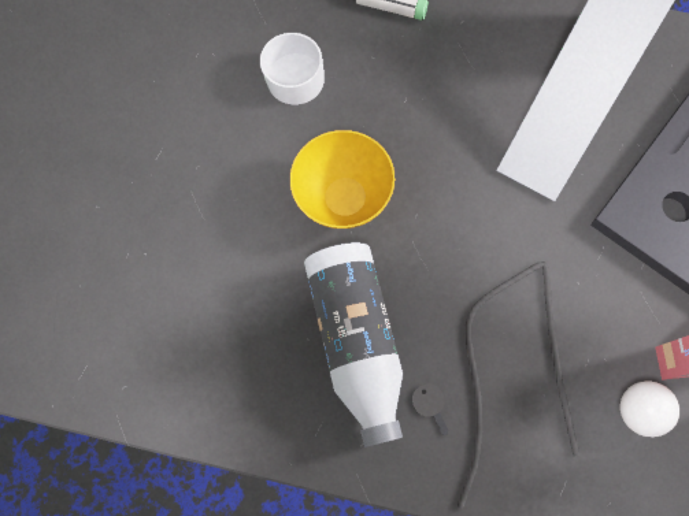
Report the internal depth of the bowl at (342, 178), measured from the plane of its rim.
4.0cm
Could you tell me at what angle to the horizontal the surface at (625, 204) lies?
0 deg
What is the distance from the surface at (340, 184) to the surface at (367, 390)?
19.1cm
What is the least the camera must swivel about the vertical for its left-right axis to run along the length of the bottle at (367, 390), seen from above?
77 deg
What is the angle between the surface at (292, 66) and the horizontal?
0 deg
